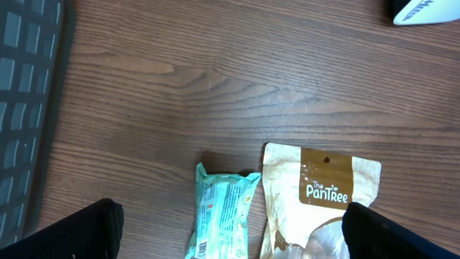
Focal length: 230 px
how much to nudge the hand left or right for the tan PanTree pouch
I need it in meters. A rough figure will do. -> Right: 0.10 metres
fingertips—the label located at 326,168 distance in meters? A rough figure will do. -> 0.22 metres
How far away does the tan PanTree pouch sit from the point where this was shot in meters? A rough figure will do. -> 0.27 metres
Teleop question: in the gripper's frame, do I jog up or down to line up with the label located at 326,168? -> Down
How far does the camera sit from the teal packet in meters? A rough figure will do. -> 0.27 metres
